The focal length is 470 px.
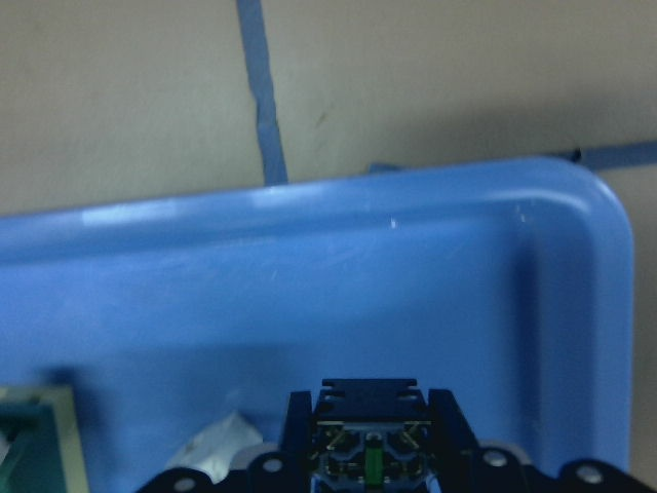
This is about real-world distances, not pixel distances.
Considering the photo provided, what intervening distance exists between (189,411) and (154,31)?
0.180m

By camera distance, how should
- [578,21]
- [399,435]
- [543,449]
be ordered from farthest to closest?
1. [543,449]
2. [578,21]
3. [399,435]

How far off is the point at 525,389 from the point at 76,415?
0.720 ft

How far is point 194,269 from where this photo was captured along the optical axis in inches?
8.73

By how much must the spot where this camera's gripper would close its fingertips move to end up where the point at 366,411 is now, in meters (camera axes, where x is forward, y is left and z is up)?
(-0.018, 0.002, 0.009)

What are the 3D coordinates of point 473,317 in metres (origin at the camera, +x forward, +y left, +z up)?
(0.219, -0.065, -0.033)

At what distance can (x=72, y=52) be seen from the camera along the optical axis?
0.218 m

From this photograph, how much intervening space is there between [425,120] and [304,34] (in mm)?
66

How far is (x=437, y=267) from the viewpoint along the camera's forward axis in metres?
0.216

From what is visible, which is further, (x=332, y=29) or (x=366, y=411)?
(x=332, y=29)

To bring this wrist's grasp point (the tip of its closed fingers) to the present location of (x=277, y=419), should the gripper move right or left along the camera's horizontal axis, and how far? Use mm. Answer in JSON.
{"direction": "left", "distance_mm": 39}

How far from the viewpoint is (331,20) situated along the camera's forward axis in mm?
210

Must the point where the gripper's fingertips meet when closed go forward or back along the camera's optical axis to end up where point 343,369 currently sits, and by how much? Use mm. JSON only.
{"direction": "forward", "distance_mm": 66}

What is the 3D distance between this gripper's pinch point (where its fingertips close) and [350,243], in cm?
8.2

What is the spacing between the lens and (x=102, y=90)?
22.0 centimetres

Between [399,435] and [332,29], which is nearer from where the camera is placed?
[399,435]

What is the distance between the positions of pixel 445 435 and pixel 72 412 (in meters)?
0.191

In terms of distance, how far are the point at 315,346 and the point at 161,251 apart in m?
0.084

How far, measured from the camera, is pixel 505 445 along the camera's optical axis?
0.390 feet

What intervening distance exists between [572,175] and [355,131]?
0.092m

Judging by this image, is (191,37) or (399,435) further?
(191,37)

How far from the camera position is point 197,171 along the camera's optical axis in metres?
0.224

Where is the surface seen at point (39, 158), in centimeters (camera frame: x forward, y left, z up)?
(22.8, 14.1, 4.2)

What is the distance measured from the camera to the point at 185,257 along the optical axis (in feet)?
0.723

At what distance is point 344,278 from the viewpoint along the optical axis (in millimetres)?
219

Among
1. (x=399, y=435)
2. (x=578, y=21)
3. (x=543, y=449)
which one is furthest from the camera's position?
(x=543, y=449)

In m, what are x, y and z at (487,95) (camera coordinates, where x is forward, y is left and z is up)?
(0.210, -0.068, 0.067)
